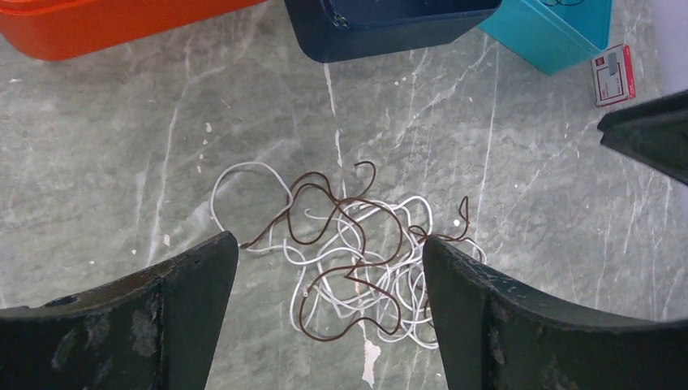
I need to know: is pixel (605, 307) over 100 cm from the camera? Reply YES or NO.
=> NO.
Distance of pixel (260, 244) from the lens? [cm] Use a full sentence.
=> The distance between the lens and pixel (260, 244) is 25.8 cm.
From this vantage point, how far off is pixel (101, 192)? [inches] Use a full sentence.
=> The camera is separated from pixel (101, 192) by 8.6 in.
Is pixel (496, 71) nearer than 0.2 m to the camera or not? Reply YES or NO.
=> NO.
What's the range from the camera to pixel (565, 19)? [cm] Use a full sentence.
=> The camera is separated from pixel (565, 19) by 44.5 cm.
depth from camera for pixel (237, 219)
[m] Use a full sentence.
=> The camera is separated from pixel (237, 219) by 0.252 m.
